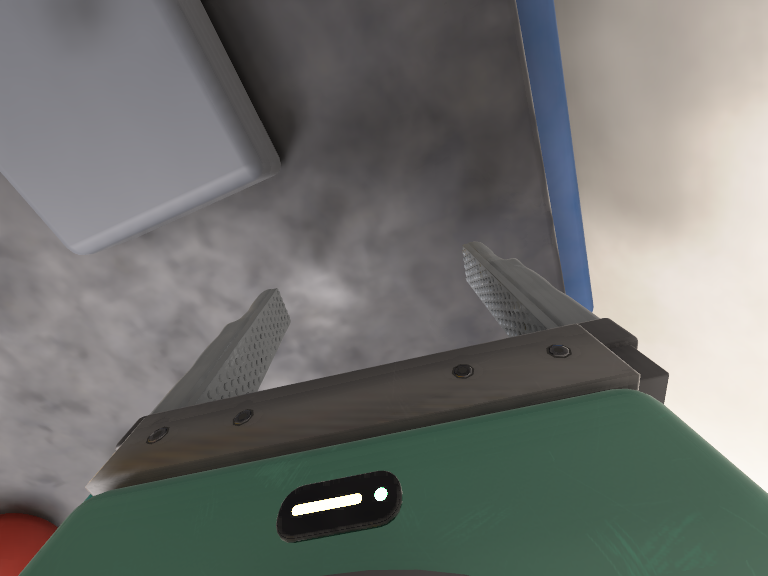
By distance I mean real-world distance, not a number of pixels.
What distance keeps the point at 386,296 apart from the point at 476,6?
0.600 feet

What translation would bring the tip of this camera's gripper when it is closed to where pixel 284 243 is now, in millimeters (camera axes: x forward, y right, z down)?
(34, -64, -29)

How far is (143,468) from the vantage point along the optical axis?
0.207 ft

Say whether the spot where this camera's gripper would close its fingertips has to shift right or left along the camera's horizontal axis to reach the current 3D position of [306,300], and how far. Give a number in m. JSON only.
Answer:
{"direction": "left", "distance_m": 0.053}

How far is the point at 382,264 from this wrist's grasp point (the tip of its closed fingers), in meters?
0.047

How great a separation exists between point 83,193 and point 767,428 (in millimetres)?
926

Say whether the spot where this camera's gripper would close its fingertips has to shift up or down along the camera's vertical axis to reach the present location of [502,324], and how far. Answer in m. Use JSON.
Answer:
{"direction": "down", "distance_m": 0.018}

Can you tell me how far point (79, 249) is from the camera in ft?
0.544

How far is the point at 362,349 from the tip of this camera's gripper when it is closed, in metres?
0.092

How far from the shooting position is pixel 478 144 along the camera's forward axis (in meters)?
0.199

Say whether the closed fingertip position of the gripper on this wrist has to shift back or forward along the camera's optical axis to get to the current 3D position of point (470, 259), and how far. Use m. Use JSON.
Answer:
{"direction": "back", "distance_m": 0.020}

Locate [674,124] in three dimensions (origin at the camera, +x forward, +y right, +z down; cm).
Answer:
(48.3, 45.4, -25.6)

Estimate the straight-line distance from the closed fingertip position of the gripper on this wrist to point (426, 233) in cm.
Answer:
6.3

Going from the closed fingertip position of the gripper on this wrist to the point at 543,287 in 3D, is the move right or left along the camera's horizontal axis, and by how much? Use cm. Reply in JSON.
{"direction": "right", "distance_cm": 6.5}

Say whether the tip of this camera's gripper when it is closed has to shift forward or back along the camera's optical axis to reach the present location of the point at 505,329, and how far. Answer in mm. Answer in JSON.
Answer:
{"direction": "back", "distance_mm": 56}

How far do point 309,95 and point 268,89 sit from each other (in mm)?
24

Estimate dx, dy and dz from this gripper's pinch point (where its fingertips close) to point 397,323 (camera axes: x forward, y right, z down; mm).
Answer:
(65, 17, 31)

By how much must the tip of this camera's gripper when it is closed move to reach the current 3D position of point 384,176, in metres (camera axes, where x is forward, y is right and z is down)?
(0.019, 0.007, -0.072)

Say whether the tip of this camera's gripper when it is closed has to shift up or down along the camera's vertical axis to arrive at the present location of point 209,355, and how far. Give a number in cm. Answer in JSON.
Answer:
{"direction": "down", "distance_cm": 2.9}

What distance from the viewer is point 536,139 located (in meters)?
0.200
